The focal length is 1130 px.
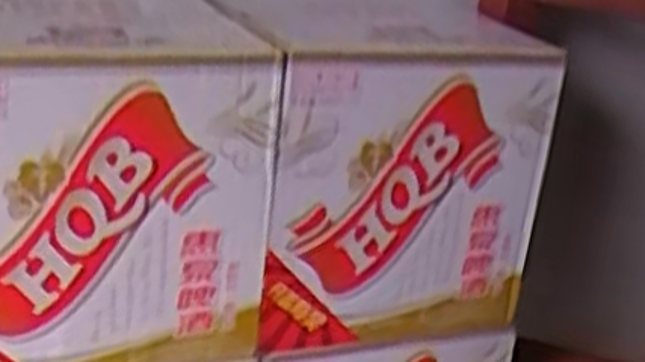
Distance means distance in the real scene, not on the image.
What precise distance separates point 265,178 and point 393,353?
0.266 meters

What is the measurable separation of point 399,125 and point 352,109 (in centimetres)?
5.1

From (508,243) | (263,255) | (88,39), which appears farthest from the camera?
(508,243)

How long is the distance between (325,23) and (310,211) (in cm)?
31.5

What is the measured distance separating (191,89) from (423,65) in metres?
0.224

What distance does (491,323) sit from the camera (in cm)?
118.3

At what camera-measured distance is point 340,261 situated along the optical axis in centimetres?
104.2

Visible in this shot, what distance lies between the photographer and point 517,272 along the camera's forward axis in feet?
3.829

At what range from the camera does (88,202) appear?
36.63 inches

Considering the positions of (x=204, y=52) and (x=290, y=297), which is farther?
(x=290, y=297)

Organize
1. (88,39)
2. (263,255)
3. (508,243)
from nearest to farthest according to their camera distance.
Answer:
1. (88,39)
2. (263,255)
3. (508,243)

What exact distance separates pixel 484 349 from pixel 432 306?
0.320 feet

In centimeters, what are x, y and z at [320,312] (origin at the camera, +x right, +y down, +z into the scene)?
(-0.1, 12.4, 105.7)

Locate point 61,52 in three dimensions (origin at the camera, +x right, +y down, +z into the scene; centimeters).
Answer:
(-20.3, -10.0, 89.4)

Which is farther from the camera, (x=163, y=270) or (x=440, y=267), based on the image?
(x=440, y=267)

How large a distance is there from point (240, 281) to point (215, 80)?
0.616ft

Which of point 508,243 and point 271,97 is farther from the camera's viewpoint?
point 508,243

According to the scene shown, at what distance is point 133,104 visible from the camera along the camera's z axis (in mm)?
928

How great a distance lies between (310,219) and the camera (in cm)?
102.0

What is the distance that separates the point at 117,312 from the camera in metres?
0.973

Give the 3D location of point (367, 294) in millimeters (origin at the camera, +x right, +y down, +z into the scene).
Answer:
(44, 110, 1082)

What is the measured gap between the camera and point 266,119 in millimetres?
974

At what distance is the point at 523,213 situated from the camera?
3.643ft
